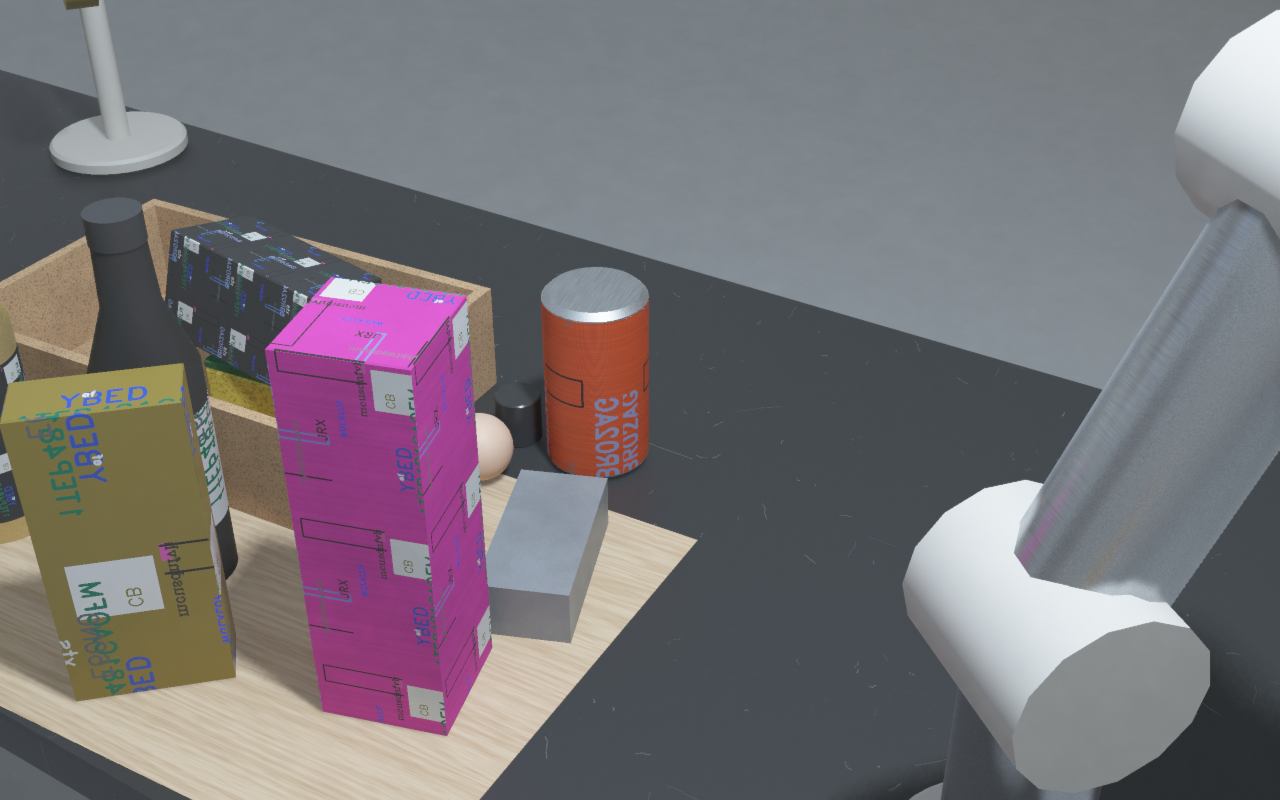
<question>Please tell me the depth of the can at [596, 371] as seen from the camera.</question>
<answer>I'd estimate 36.4 in.</answer>
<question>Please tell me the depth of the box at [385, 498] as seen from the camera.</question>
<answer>I'd estimate 27.8 in.</answer>
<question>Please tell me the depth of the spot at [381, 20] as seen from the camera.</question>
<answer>I'd estimate 139.4 in.</answer>
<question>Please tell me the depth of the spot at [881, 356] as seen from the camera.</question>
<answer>I'd estimate 43.2 in.</answer>
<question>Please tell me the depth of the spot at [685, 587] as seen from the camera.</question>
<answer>I'd estimate 34.8 in.</answer>
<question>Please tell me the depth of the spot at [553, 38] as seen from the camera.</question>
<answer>I'd estimate 135.3 in.</answer>
